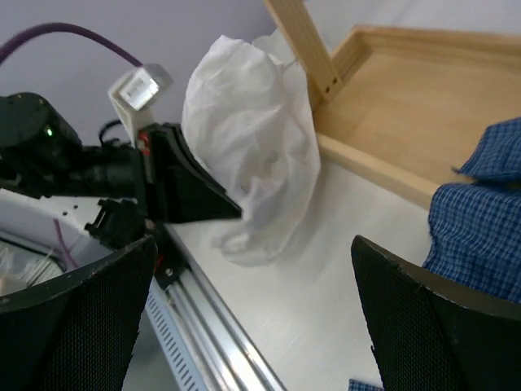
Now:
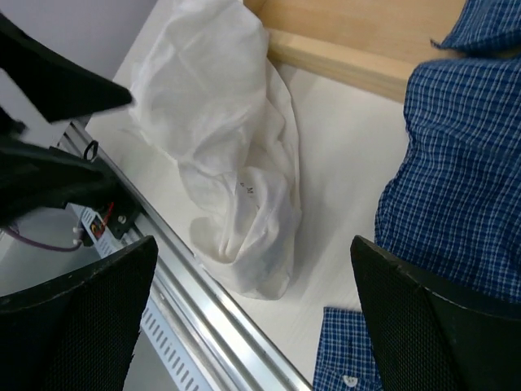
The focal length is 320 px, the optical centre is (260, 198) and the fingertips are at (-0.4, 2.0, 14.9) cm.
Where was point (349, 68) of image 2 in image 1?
[385, 177]
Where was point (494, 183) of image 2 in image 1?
[502, 289]
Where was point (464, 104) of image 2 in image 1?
[477, 223]
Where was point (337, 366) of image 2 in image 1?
out of view
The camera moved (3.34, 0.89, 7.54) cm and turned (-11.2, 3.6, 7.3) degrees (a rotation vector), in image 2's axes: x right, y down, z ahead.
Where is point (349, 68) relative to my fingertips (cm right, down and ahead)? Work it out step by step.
In image 1: (385, 177)
Lens distortion: small
With the camera's turn undone = (385, 177) rotated by (11.2, -3.6, -7.3) degrees = (359, 99)
Disparity in y = 99 - 68 = 31 px
Pixels from centre = 99 - 198 = -99 px
Depth = (focal length * move down - pixels from centre * move ahead) / disparity = (320 * 0.89 - (-99) * 7.54) / 31 = (284.8 - (-746.46)) / 31 = 1031.26 / 31 = 33.3 cm
Right of the camera = (x - centre x) * depth / focal length = (349 - 260) * 33.3 / 320 = 9.3 cm
Down from the camera = (y - centre y) * depth / focal length = (68 - 198) * 33.3 / 320 = -13.5 cm
Offset = (right, down, depth) - fingertips = (9.3, -13.5, 33.3) - (-0.4, 2.0, 14.9) = (9.7, -15.5, 18.4) cm
Between the fingers? no
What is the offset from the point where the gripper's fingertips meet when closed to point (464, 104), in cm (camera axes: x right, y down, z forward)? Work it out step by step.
In image 1: (477, 223)
Lens distortion: small
With the camera's turn undone = (477, 223) rotated by (11.2, -3.6, -7.3) degrees = (449, 135)
Disparity in y = 135 - 104 = 31 px
Pixels from centre = 135 - 198 = -63 px
Depth = (focal length * move down - pixels from centre * move ahead) / disparity = (320 * 0.89 - (-63) * 7.54) / 31 = (284.8 - (-475.02)) / 31 = 759.82 / 31 = 24.5 cm
Right of the camera ≈ 15.8 cm
Down from the camera ≈ -7.3 cm
Offset = (right, down, depth) - fingertips = (15.8, -7.3, 24.5) - (-0.4, 2.0, 14.9) = (16.2, -9.3, 9.6) cm
Between the fingers? no
